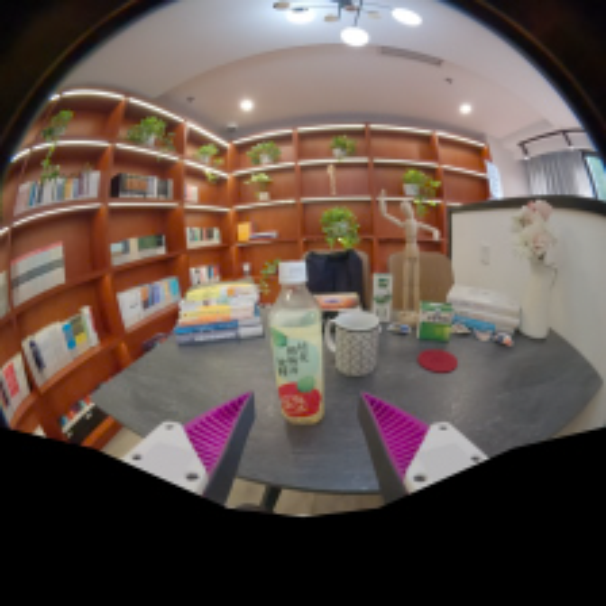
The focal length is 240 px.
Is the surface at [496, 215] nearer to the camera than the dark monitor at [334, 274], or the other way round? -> The surface at [496, 215].
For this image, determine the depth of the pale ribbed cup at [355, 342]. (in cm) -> 37.9 cm.
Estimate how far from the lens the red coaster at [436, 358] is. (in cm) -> 41.3 cm.
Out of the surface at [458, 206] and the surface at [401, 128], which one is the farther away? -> The surface at [401, 128].
